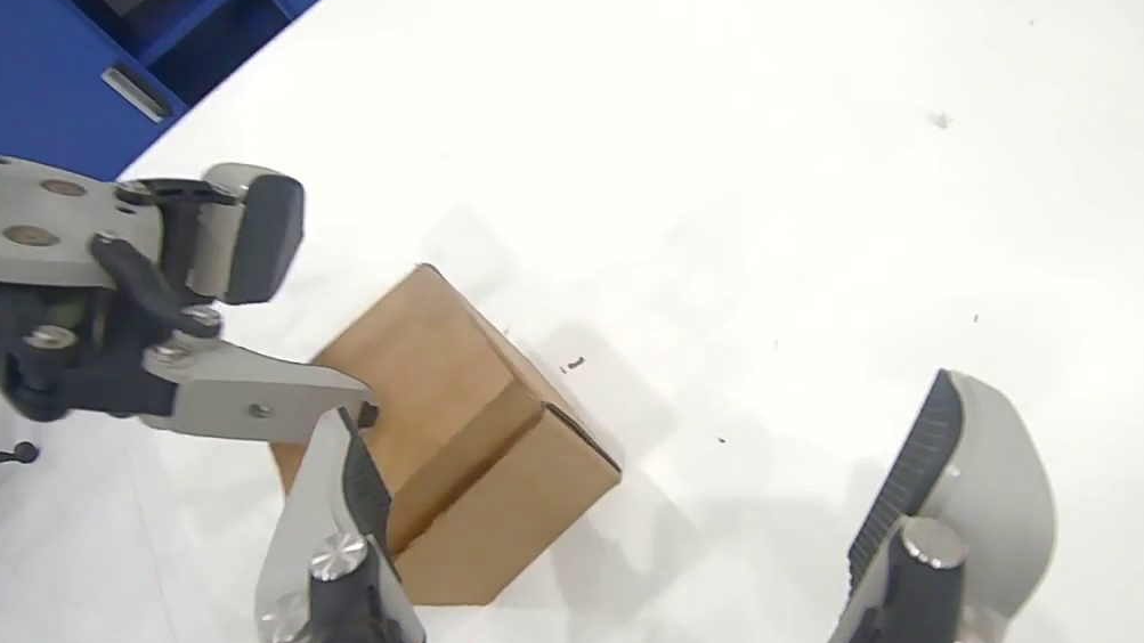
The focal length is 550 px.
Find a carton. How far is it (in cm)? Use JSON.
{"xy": [459, 450], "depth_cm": 14.8}
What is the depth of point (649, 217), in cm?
27.9
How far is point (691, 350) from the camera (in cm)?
24.2
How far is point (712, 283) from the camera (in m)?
0.25
